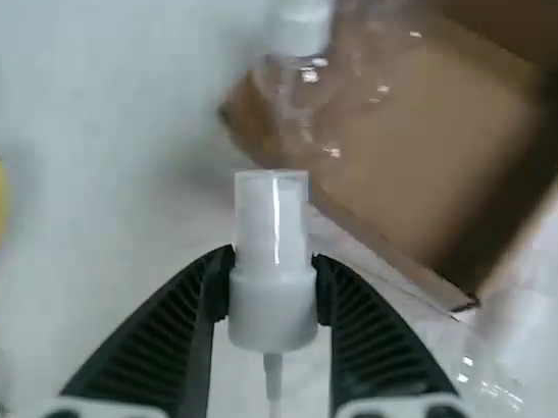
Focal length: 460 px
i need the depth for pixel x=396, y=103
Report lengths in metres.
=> 0.309
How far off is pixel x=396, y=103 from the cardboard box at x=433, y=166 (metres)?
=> 0.052
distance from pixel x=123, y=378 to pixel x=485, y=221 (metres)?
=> 0.240
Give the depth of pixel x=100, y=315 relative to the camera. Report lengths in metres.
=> 0.288
